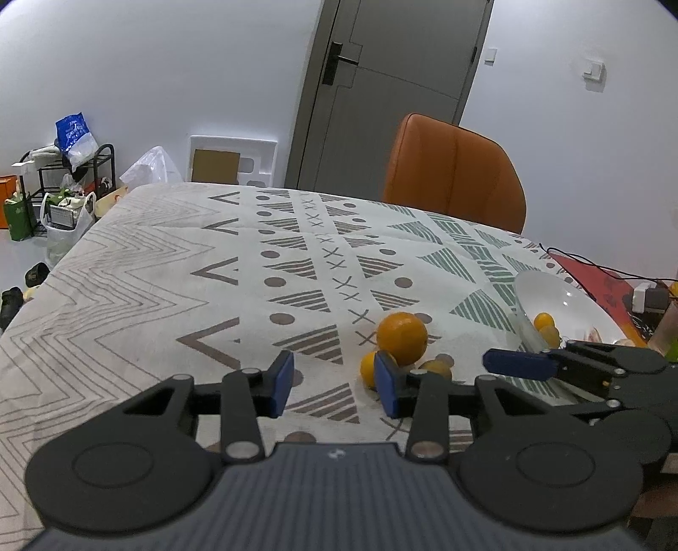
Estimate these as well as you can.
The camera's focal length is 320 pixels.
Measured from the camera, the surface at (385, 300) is 283 mm away.
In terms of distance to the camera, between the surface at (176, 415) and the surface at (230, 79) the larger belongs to the surface at (230, 79).
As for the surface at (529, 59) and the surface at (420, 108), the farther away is the surface at (420, 108).
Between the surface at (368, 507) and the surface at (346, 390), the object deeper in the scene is the surface at (346, 390).
